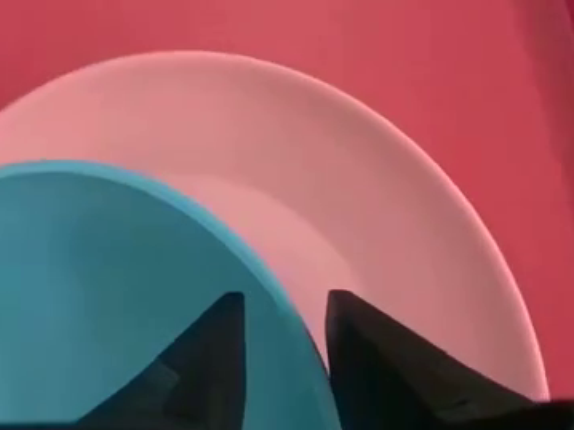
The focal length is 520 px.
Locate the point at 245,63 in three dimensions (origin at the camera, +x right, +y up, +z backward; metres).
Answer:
(-0.015, 0.055, -0.188)

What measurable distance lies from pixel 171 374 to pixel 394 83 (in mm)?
155

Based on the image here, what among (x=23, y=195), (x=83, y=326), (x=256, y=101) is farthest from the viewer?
(x=256, y=101)

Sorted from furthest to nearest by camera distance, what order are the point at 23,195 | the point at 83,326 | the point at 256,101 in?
the point at 256,101, the point at 83,326, the point at 23,195

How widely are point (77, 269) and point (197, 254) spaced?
0.138ft

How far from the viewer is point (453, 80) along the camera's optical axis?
0.632 feet

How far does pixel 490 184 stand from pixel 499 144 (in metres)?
0.014

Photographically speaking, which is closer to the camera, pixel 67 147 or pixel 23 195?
pixel 23 195

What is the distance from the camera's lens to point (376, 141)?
18.2 centimetres

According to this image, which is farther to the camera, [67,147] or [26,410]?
[67,147]

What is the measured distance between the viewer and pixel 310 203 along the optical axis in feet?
0.625

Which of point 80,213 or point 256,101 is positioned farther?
point 256,101

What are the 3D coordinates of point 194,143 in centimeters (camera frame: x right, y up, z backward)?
(-3.6, 2.7, -19.6)

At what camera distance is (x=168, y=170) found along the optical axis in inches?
7.74

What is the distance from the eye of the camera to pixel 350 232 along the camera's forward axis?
0.614 feet

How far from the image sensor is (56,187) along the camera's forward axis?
0.136 metres

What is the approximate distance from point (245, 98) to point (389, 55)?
0.182ft

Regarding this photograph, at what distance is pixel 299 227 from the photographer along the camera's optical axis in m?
0.191

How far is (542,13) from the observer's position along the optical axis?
192mm

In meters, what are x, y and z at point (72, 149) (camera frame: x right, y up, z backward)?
(-0.085, 0.026, -0.198)

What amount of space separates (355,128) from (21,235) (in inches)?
4.50

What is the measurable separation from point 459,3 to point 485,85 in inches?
1.28

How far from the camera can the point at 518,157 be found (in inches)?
7.30
